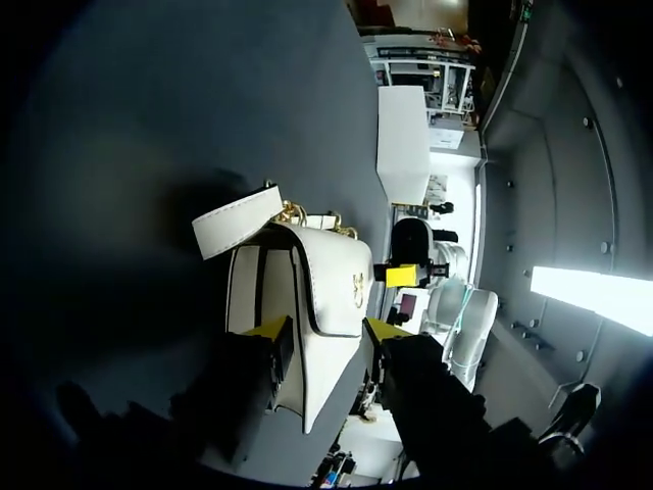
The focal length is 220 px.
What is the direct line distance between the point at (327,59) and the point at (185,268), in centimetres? 29.9 cm
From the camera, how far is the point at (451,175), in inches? 185.3 in
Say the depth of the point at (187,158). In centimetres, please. 9.0 cm
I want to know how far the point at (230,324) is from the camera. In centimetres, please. 12.6 cm
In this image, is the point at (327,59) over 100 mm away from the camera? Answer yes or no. yes
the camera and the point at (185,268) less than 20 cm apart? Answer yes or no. yes
